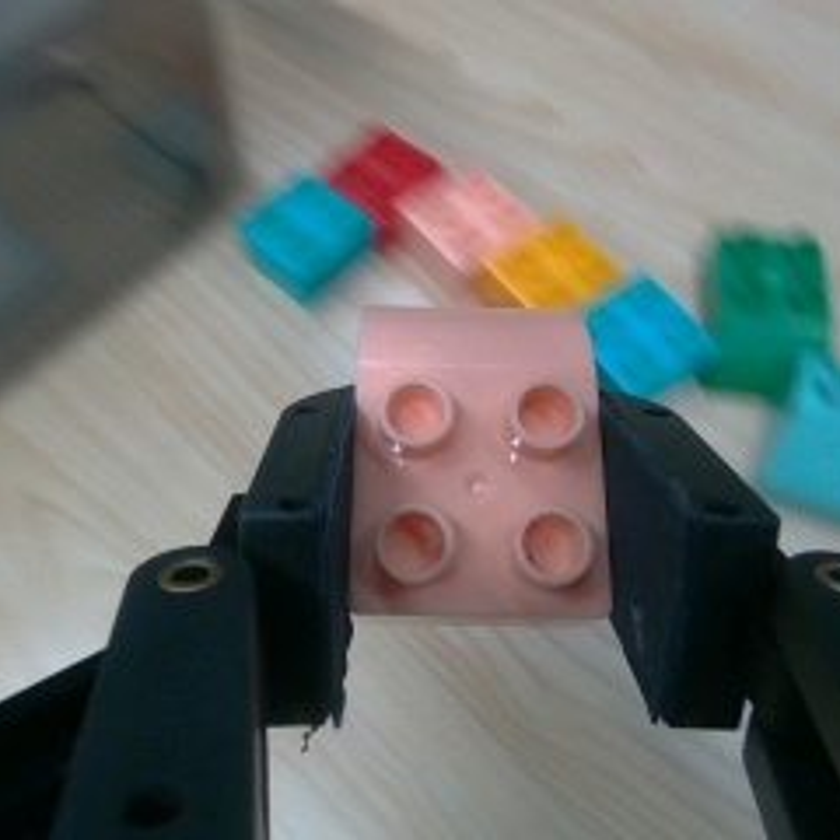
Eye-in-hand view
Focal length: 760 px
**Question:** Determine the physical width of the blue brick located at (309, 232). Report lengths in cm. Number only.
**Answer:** 3.5

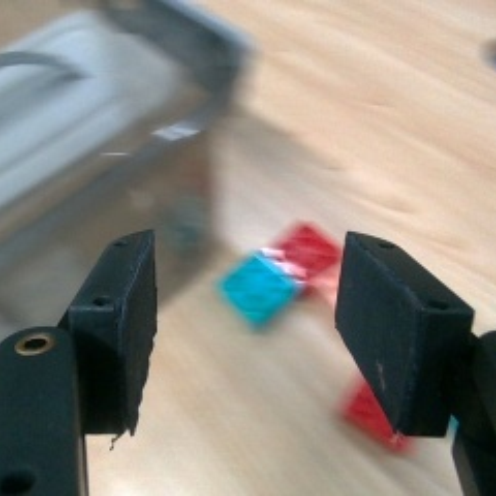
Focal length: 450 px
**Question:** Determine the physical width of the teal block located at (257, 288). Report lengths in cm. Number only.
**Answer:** 3.2

